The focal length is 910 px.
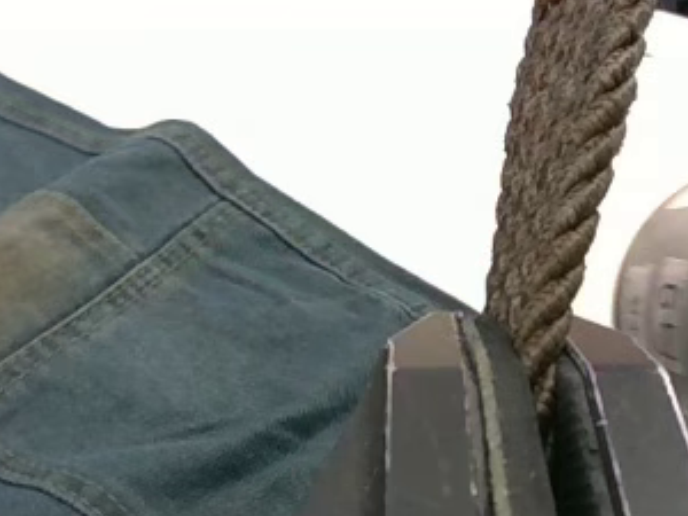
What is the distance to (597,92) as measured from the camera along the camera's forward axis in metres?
0.077

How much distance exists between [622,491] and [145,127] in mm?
384

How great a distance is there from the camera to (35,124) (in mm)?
437

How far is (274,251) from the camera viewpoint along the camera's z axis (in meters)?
0.383

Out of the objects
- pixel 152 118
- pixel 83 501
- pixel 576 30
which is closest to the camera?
pixel 576 30

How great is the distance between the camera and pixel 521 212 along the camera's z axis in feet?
0.286

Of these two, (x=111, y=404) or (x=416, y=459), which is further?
(x=111, y=404)

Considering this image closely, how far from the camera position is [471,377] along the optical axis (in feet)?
0.247

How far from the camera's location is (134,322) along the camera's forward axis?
33.8cm

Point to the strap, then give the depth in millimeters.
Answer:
(585,88), 79 millimeters

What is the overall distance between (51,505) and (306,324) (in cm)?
12.1

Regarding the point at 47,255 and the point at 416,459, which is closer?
the point at 416,459

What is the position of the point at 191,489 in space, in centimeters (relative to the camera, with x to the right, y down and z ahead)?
(-4.8, 7.3, 28.5)

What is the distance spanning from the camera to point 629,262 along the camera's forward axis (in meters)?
0.195

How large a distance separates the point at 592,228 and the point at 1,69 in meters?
0.457

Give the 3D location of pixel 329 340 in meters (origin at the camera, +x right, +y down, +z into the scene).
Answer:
(-0.006, 0.032, 0.353)

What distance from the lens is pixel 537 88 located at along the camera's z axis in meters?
0.093

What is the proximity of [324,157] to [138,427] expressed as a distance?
207 millimetres
